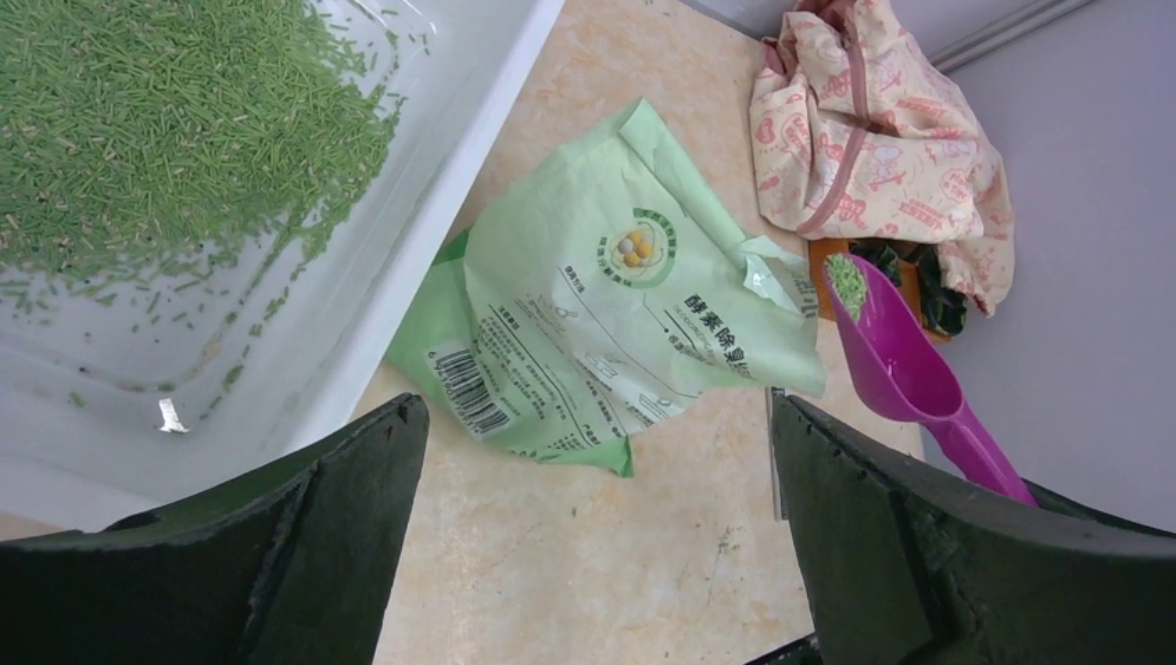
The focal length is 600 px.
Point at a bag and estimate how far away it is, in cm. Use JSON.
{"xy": [606, 304], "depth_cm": 34.2}
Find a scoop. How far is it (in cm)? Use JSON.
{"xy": [909, 388], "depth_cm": 37.5}
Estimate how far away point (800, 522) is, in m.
0.127
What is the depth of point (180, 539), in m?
0.063
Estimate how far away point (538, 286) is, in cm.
34.3
